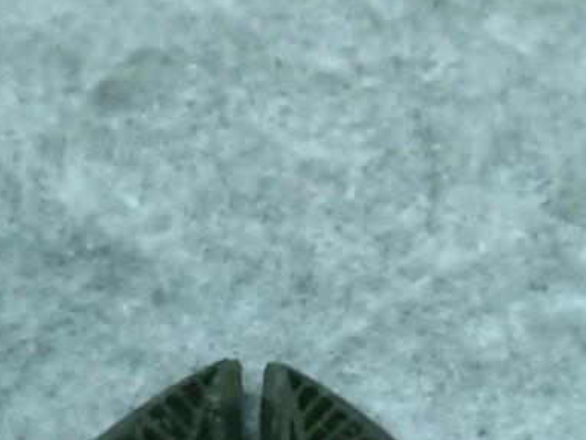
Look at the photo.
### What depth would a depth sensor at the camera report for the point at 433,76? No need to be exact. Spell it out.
five inches

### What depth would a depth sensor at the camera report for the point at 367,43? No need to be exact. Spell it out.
five inches

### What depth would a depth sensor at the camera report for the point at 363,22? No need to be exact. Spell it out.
five inches

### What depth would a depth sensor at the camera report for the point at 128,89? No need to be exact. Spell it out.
five inches

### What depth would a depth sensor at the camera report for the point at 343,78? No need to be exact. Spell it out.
five inches

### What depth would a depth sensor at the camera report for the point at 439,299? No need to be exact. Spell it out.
five inches

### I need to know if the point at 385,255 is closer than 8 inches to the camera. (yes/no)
yes

